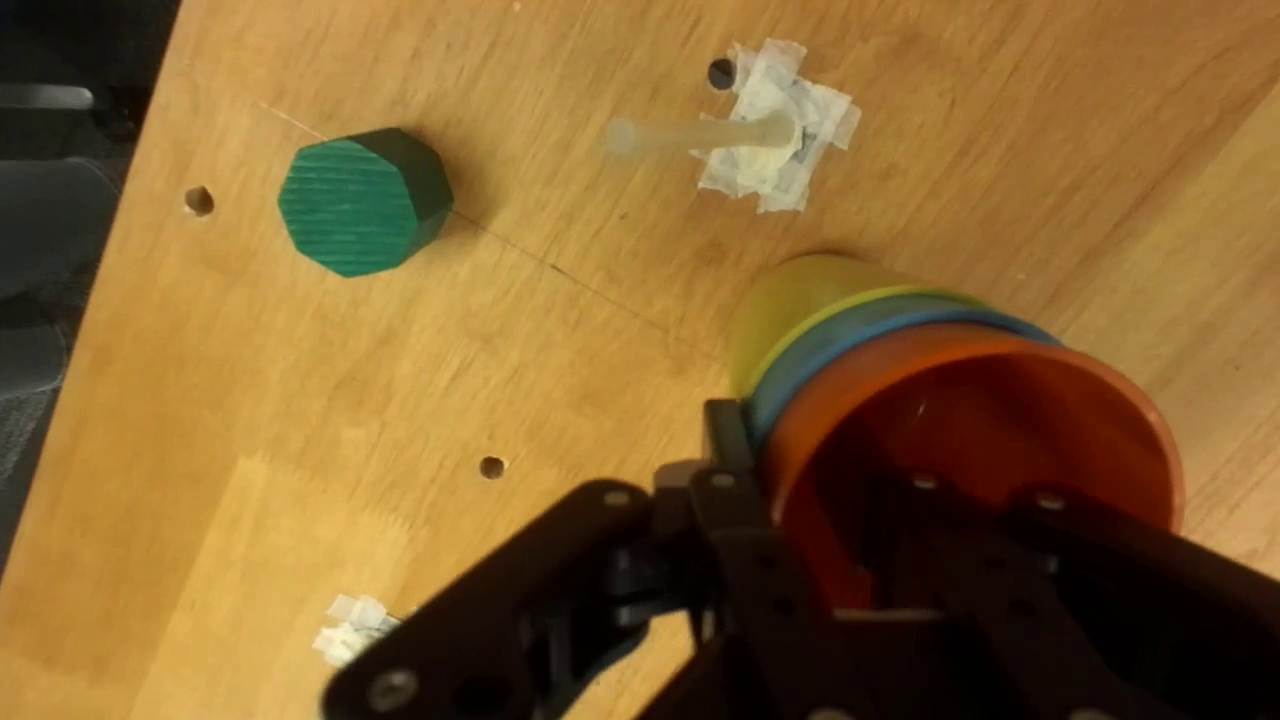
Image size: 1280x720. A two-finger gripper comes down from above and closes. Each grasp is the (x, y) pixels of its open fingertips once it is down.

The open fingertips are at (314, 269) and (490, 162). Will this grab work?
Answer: Yes

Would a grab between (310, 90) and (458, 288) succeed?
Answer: Yes

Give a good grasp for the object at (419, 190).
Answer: [[337, 99], [428, 283]]

